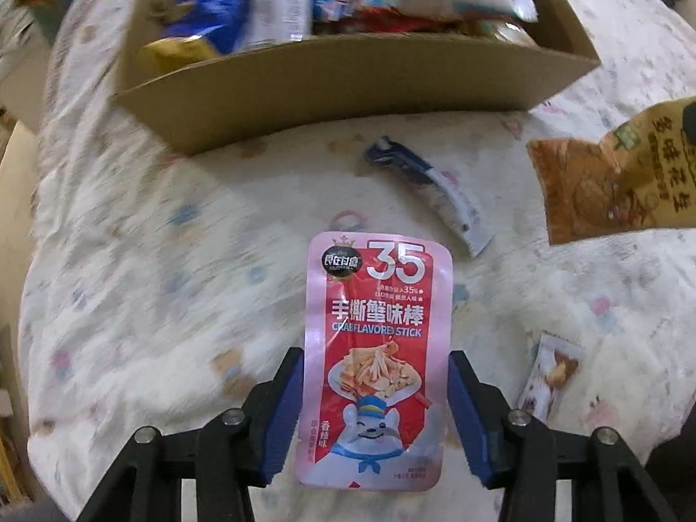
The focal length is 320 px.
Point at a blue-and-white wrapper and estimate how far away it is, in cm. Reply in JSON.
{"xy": [433, 189], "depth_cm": 17.2}
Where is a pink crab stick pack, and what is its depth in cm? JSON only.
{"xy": [377, 353], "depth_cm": 11.3}
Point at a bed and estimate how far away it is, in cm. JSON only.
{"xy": [132, 266], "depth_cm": 16.2}
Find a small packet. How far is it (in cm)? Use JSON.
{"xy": [551, 373], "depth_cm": 15.6}
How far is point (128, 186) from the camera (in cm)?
17.1
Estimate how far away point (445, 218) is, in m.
0.175
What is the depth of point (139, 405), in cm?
13.9
